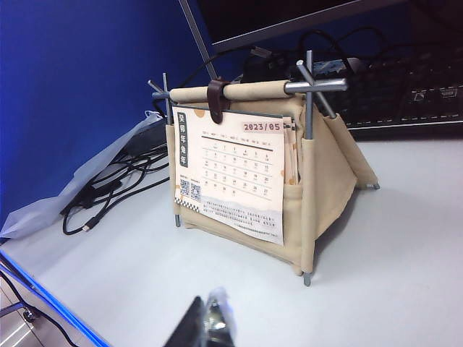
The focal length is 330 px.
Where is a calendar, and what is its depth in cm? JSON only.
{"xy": [230, 160], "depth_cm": 30.9}
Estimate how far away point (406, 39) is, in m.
0.54
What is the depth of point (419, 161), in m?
0.35
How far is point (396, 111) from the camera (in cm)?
38.4
